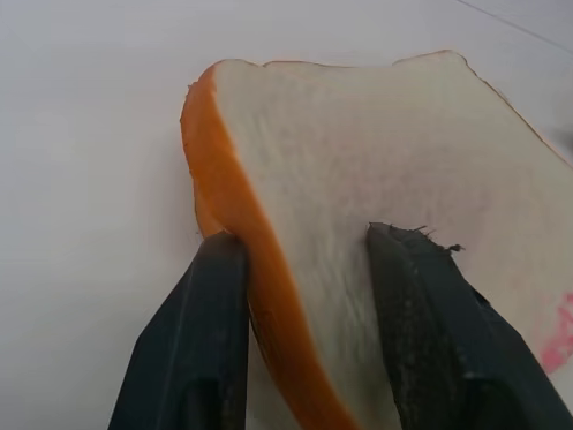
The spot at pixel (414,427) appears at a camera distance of 73 millimeters.
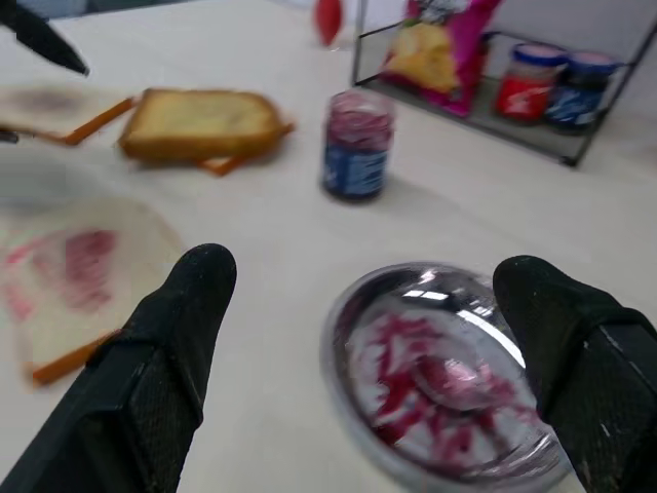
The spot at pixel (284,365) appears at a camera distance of 225 millimeters.
